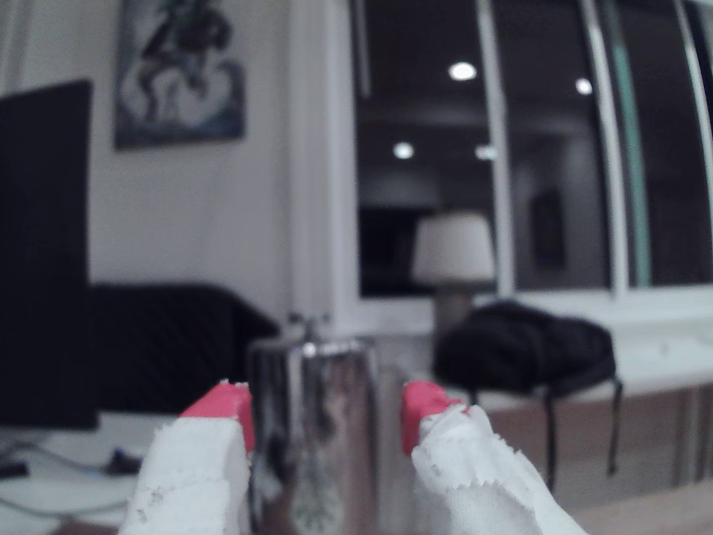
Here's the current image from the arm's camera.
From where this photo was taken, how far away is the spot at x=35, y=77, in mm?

Close to 982 mm.

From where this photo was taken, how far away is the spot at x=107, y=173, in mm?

Close to 998 mm.

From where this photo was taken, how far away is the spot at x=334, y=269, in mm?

Close to 1009 mm.

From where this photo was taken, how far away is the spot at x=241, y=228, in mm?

Close to 1014 mm.

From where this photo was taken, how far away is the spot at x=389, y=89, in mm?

Close to 1066 mm.

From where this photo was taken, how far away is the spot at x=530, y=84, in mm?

Close to 1088 mm.

